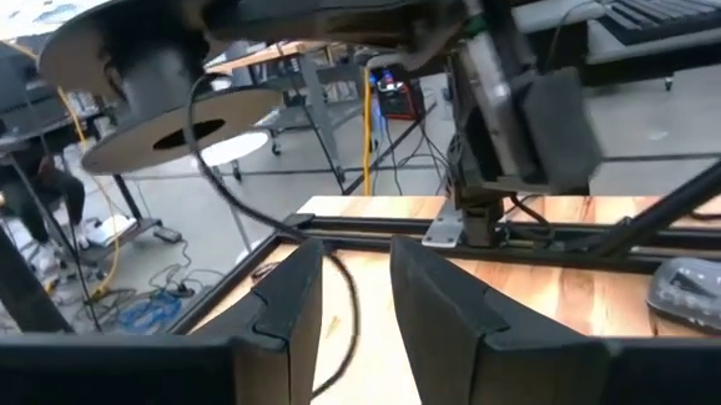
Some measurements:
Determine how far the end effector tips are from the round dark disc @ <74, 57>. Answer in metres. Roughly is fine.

0.10 metres.

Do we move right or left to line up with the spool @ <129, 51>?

Left.

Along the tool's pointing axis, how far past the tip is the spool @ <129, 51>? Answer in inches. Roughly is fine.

1 inch.

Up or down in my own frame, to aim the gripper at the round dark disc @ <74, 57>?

Move up.

